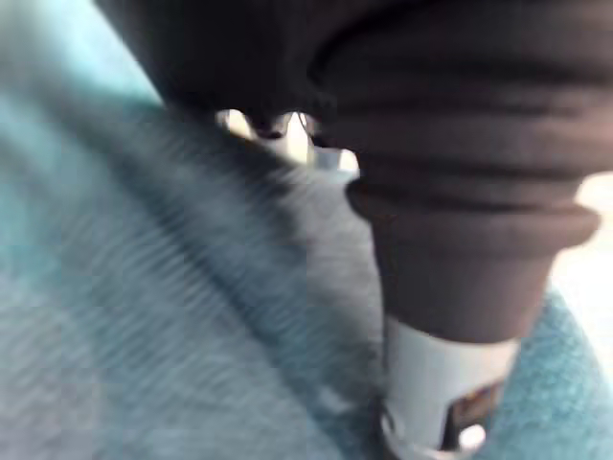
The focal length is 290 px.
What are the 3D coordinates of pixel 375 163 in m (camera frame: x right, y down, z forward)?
(0.014, -0.017, 0.067)

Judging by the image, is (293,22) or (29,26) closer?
(293,22)

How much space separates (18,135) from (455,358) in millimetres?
179

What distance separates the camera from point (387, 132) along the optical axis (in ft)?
0.211

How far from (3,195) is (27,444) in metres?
0.087

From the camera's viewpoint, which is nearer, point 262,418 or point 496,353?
point 496,353

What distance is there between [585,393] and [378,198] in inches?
3.66

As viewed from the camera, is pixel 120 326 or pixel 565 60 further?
pixel 120 326

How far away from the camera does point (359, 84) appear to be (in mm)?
68

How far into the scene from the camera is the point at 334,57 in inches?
2.73

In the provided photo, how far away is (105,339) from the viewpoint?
0.094 metres

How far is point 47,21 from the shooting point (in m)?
0.140

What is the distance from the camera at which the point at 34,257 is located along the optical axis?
102mm

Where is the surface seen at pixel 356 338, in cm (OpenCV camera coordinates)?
(1.6, 3.6, 10.4)

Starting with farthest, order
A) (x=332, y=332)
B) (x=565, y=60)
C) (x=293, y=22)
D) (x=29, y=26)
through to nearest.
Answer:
1. (x=29, y=26)
2. (x=332, y=332)
3. (x=293, y=22)
4. (x=565, y=60)

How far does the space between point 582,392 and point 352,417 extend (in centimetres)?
7.2

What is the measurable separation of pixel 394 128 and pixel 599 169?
44 mm

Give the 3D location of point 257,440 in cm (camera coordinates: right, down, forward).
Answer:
(-1.8, 6.5, 9.3)

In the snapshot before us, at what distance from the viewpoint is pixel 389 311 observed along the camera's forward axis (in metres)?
0.077

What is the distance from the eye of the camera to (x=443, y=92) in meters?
0.080

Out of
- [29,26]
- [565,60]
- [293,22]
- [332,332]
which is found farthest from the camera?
[29,26]

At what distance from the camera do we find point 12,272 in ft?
0.319
